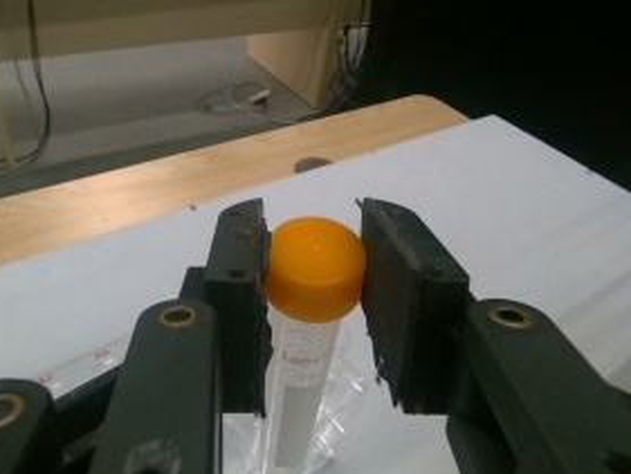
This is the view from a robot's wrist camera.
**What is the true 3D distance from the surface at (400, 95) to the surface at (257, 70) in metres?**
Straight line: 0.96 m.

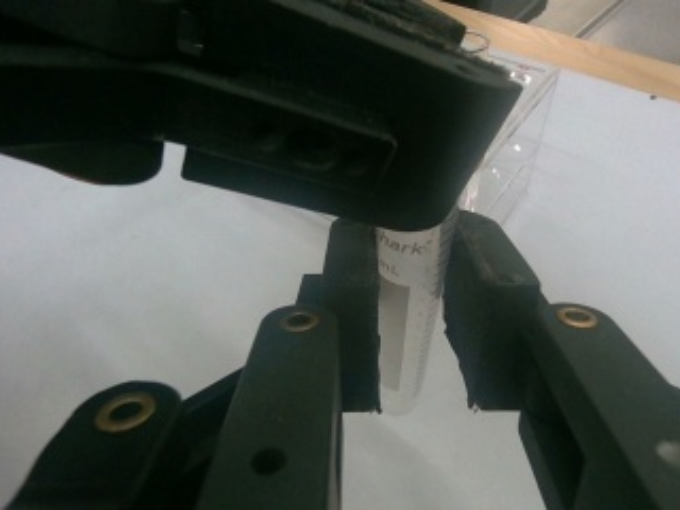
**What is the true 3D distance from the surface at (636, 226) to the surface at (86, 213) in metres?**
Straight line: 0.30 m.

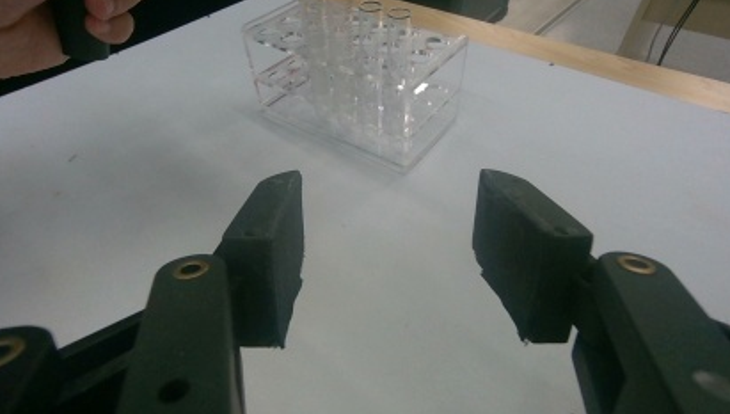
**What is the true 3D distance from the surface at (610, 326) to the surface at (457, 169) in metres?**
Straight line: 0.23 m.

